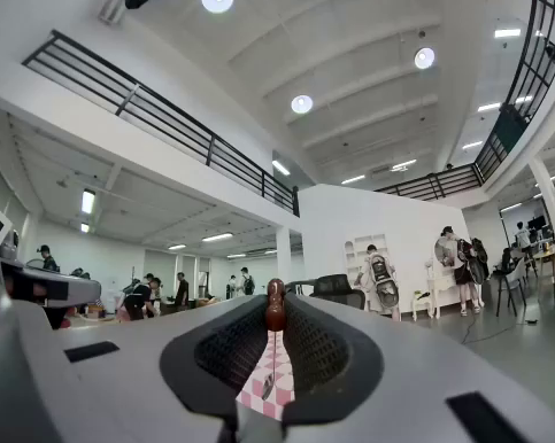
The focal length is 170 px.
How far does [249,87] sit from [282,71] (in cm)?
102.3

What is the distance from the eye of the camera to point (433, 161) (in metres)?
6.969

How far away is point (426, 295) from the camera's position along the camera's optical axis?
8.827ft

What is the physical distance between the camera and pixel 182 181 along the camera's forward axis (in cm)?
208.0

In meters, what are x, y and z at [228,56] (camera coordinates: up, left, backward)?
(4.070, 1.238, -3.149)

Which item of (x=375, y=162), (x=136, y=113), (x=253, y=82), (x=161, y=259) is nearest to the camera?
(x=136, y=113)

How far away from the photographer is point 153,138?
1.729 metres

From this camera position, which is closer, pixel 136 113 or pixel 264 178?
pixel 136 113

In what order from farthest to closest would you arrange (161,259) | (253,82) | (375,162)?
(375,162) > (161,259) > (253,82)

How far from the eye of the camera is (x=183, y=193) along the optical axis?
279.4cm

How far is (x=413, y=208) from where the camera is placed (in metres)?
3.398

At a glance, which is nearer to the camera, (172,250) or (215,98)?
(215,98)

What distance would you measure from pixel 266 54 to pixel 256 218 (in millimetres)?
4218

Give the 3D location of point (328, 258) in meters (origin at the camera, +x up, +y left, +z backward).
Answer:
(-0.939, -1.253, -4.208)

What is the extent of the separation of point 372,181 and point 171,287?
10.947 meters

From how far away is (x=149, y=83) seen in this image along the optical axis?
1914 millimetres

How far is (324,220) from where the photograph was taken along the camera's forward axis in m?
4.513

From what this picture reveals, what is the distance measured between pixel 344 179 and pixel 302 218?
5256 mm

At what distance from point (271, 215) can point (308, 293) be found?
5.793ft

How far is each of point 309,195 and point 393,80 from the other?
15.321 feet

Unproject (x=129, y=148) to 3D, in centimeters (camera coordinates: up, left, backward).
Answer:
(78.5, 165.9, -148.0)

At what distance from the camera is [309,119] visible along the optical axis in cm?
551.6

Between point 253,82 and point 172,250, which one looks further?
point 172,250
